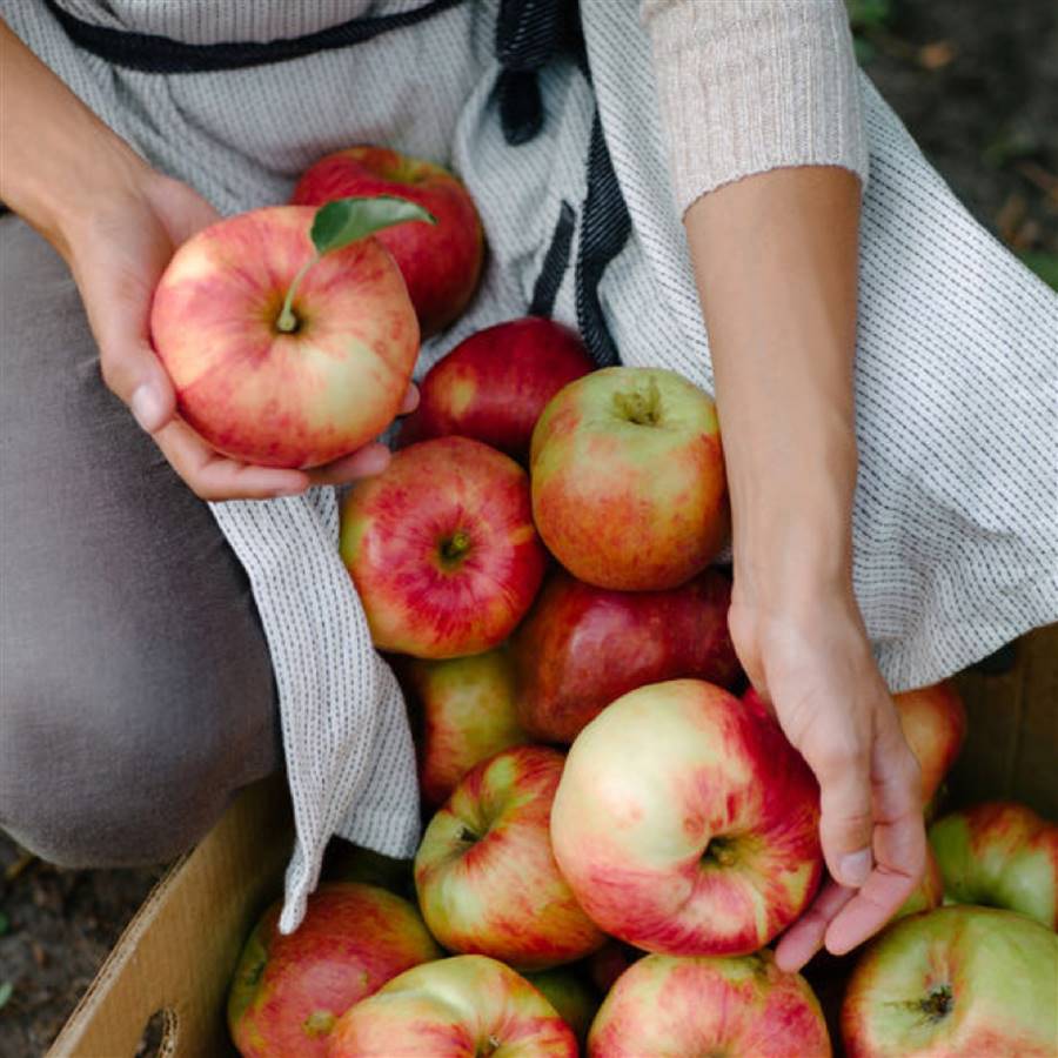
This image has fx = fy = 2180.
For this image, determine the depth of the apple at (688, 821).
1. 0.67 m
2. 2.56 m
3. 1.31 m
4. 0.34 m
1
What's the z-distance of point (1, 648) from the camera?
1. 0.71 m
2. 0.44 m
3. 1.13 m
1
camera to point (742, 209) distance pls
1. 0.32 m
2. 0.71 m
3. 0.07 m
4. 0.15 m
2
